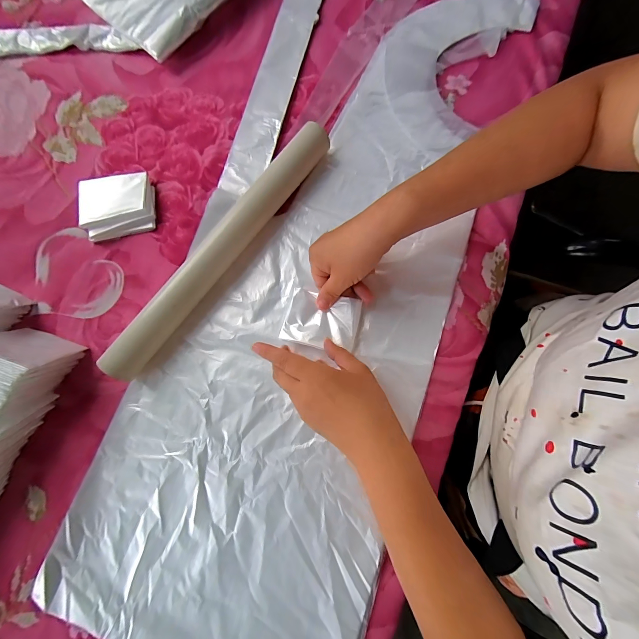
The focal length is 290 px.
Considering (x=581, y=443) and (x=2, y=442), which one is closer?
(x=581, y=443)

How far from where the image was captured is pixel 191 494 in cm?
30.1

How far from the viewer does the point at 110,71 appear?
16.31 inches

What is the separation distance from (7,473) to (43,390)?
101 millimetres

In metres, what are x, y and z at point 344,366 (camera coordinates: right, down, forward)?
(0.023, 0.044, 0.272)

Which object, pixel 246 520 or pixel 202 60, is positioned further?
pixel 202 60

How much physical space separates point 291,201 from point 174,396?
265 millimetres

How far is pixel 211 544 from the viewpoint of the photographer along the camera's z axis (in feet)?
0.951

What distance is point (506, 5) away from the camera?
1.265 feet

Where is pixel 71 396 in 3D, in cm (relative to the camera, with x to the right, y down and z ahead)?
(-27.9, 8.7, 32.5)

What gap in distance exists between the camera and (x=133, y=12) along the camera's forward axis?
404 mm

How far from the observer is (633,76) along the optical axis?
0.208m

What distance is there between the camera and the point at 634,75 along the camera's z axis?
0.682ft

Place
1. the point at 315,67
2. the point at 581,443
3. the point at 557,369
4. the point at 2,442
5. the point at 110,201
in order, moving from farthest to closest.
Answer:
the point at 315,67 > the point at 110,201 > the point at 2,442 > the point at 557,369 > the point at 581,443

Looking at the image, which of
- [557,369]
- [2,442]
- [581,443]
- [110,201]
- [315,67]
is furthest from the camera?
[315,67]

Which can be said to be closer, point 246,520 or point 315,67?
point 246,520

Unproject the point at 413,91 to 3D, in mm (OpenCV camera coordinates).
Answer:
(121, -292, 371)

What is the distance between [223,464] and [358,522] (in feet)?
0.490

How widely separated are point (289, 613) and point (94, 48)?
742 millimetres

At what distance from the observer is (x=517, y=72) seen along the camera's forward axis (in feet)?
1.236

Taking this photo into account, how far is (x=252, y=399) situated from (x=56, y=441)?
0.221 metres

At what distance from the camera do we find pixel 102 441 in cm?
31.3

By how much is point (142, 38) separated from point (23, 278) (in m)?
0.355
